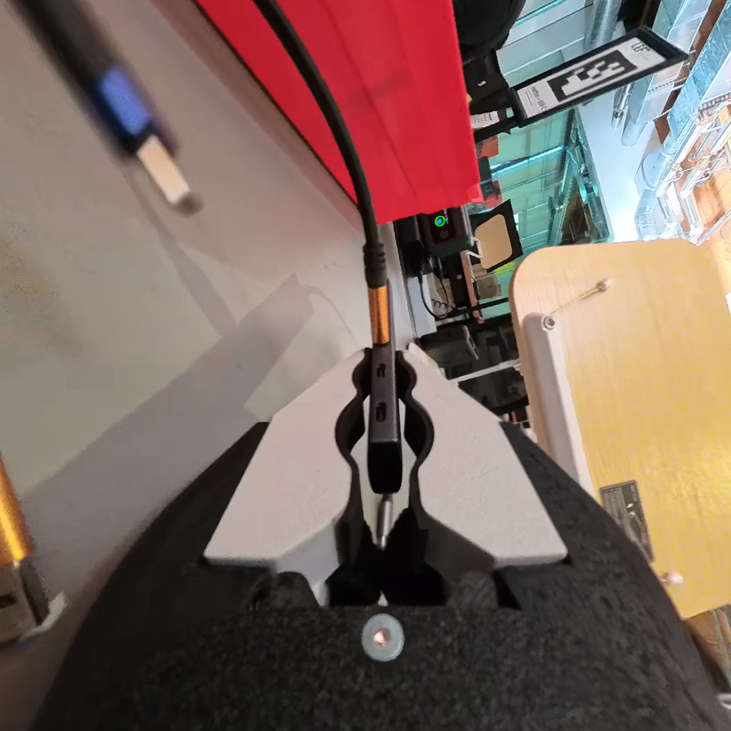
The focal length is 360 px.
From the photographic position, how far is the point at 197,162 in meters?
0.148

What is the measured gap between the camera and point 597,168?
4774mm

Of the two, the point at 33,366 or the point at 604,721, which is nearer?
the point at 604,721

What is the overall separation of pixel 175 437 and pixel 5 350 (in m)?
0.041

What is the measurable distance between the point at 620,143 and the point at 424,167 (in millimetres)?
6188

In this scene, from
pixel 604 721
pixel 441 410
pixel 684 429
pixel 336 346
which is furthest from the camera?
pixel 684 429

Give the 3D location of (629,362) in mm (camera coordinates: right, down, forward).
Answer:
(246, -1, 317)

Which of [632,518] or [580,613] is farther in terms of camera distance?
[632,518]

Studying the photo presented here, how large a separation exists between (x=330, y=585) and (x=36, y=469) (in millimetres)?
121

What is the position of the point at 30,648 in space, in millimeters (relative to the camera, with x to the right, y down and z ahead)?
(-62, 53, 68)

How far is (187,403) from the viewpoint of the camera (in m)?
0.114

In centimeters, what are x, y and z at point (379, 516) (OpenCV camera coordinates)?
(1.1, 9.8, 22.2)

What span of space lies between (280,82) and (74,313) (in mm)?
183

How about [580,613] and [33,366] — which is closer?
[580,613]

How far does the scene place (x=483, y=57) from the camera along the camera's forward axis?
1200 millimetres

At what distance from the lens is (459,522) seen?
6.6 centimetres

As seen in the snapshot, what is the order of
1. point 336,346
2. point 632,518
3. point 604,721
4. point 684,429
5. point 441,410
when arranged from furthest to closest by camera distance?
point 684,429 → point 632,518 → point 336,346 → point 441,410 → point 604,721

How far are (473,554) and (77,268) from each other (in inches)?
4.40

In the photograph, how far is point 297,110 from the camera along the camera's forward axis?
226mm

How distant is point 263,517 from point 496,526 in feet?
0.148

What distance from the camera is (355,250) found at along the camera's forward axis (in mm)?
300

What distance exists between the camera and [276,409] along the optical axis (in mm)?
153

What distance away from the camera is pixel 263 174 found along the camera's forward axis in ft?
0.633
